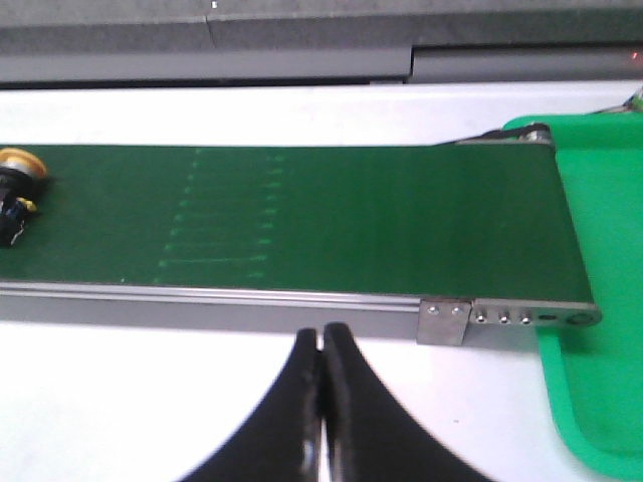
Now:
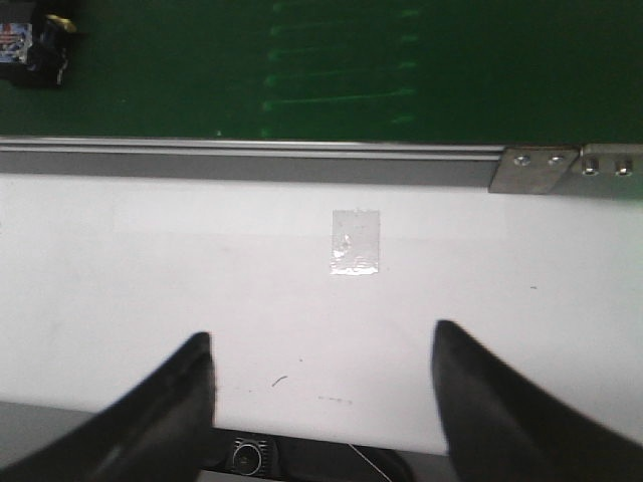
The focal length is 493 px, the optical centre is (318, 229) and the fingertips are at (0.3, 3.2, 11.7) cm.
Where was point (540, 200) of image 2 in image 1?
[456, 351]
